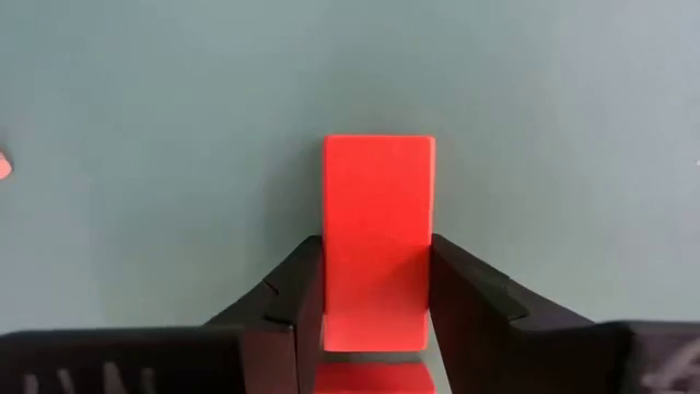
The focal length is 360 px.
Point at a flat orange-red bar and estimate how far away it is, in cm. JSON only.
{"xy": [377, 234], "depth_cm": 9.6}
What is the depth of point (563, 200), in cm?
11.4
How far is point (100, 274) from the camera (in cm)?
11.1
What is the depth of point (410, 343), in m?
0.099
